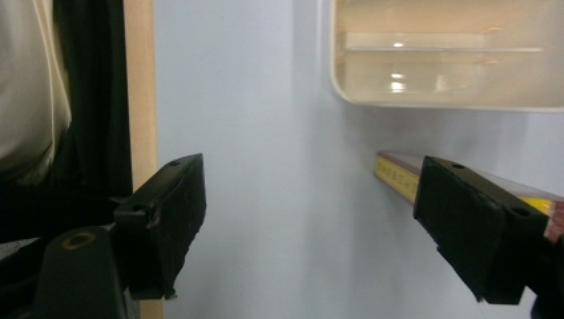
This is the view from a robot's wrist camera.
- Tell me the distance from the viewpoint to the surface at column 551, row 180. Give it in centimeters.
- 25.6 centimeters.
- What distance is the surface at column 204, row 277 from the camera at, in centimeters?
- 27.7 centimeters.
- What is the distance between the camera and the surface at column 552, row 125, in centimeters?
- 24.9 centimeters.
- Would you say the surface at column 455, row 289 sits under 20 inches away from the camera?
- Yes.
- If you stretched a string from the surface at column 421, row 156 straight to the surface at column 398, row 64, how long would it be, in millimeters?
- 82 millimeters.
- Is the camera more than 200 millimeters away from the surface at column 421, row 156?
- Yes.
